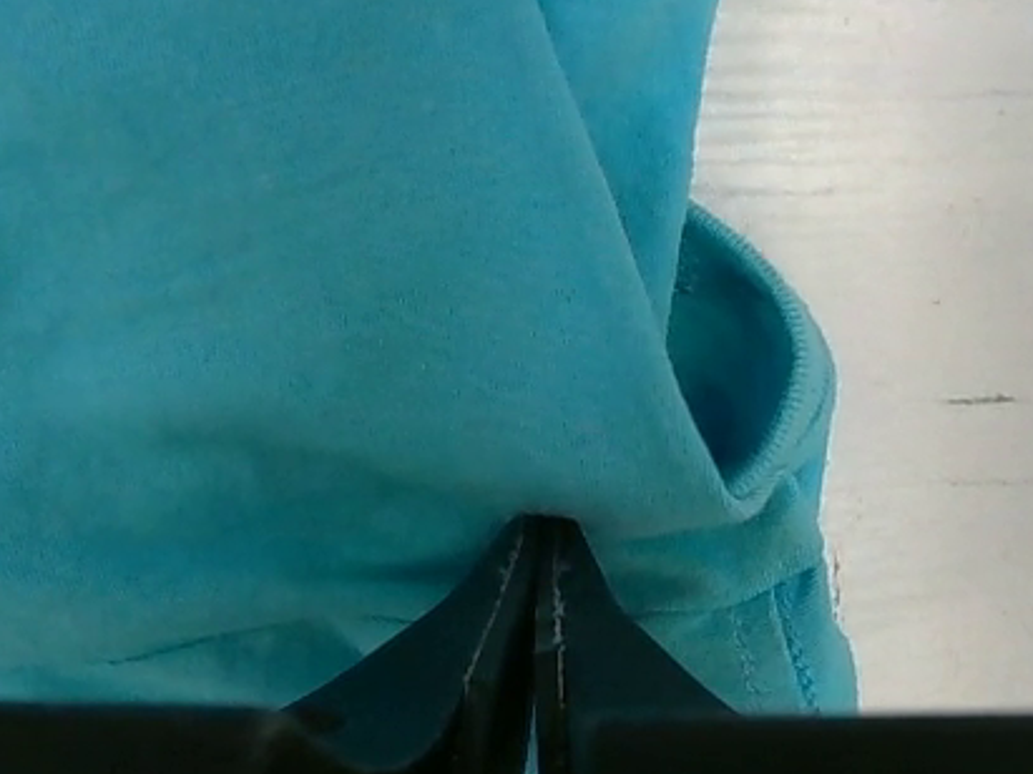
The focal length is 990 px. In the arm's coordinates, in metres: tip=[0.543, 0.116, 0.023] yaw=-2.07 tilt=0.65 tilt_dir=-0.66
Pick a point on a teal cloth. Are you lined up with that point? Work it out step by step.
Teal cloth: pixel (242, 245)
Going straight down, the gripper lands at: (539, 544)
Offset right in the picture ≈ -0.038 m
Offset up in the picture ≈ 0.045 m
Picture right, in the arm's axes = (cos(yaw), sin(yaw)) = (cos(-2.07), sin(-2.07)) = (-0.479, -0.878)
Picture up, in the arm's axes = (-sin(yaw), cos(yaw)) = (0.878, -0.479)
Move = offset right · picture right + offset up · picture up = -0.038 · (-0.479, -0.878) + 0.045 · (0.878, -0.479) = (0.058, 0.012) m
New position = tip + move = (0.543, 0.116) + (0.058, 0.012) = (0.601, 0.128) m
Distance to move = √(0.058² + 0.012²) = 0.059 m
Lined up (within 0.02 m)? 0.059 ≥ 0.02, so no
